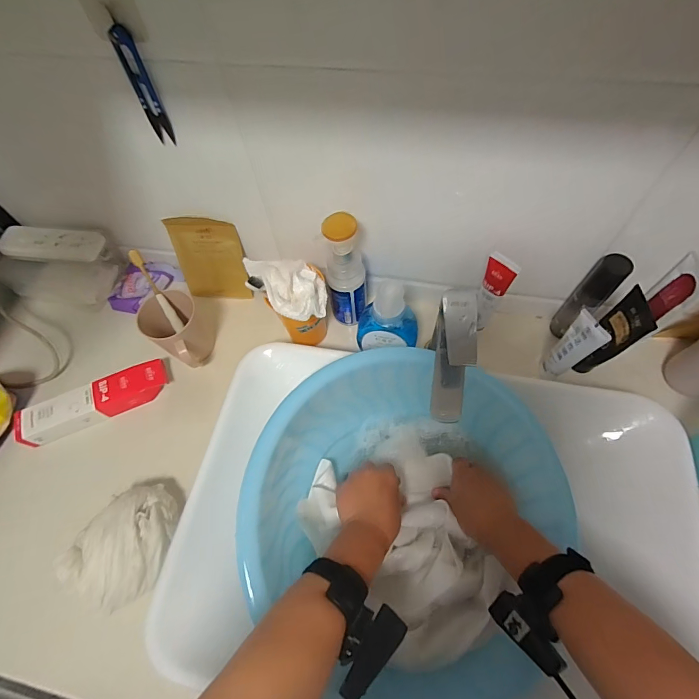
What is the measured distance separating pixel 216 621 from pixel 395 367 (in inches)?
14.59

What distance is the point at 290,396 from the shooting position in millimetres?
431

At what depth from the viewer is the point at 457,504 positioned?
47.1cm

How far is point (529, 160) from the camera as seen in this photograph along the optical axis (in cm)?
48.5

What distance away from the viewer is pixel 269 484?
408 millimetres

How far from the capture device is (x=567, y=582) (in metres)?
0.34

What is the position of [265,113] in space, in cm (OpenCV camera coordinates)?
(-10.6, -30.0, 48.3)

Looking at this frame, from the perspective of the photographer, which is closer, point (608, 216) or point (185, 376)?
point (608, 216)

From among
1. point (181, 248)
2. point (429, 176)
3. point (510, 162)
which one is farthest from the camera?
point (181, 248)

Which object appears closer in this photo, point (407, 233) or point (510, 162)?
point (510, 162)

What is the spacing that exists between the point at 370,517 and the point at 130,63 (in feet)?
1.75

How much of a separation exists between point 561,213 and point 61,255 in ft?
2.45

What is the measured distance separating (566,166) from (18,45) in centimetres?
62.6

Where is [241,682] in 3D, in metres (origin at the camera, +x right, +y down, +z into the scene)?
(-0.071, 0.218, 0.248)

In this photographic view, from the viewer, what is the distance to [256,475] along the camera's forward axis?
39.5 centimetres

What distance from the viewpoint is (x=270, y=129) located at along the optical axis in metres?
0.50

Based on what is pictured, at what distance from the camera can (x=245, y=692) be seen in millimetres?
243

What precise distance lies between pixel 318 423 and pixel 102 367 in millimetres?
415

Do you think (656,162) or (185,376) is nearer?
(656,162)

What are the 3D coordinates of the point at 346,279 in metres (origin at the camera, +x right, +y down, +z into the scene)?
(-0.005, -0.101, 0.548)

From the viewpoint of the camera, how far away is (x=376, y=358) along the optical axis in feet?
1.57

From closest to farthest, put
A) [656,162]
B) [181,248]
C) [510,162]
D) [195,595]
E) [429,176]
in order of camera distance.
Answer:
[656,162], [195,595], [510,162], [429,176], [181,248]

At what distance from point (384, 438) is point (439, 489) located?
101 mm
